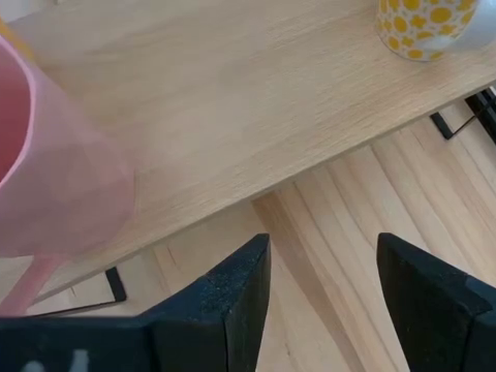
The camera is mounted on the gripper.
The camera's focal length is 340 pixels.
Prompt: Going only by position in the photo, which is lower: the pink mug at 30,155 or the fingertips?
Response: the fingertips

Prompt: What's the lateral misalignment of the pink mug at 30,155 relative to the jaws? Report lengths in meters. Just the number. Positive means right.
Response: -0.102

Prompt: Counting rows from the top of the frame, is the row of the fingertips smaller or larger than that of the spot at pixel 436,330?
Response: smaller

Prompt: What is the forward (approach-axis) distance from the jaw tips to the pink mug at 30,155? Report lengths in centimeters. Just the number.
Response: 1.5

